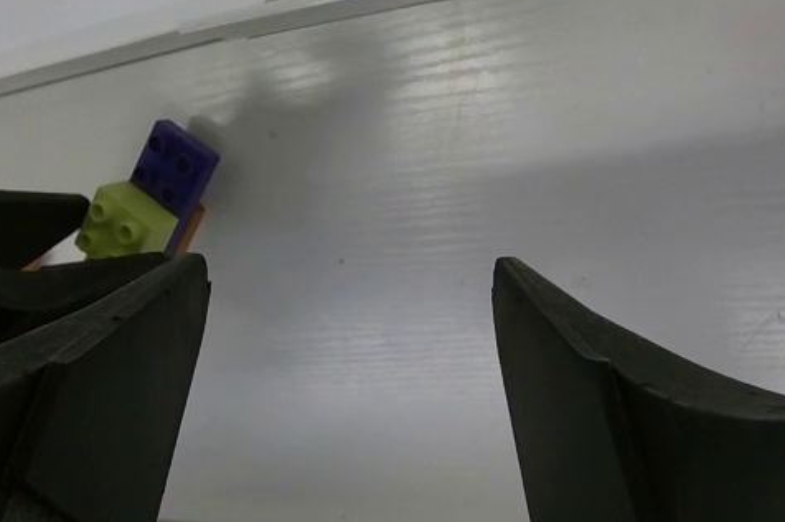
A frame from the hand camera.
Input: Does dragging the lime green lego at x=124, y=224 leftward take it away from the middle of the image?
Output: Yes.
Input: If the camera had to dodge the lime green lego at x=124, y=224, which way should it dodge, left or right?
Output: Right.
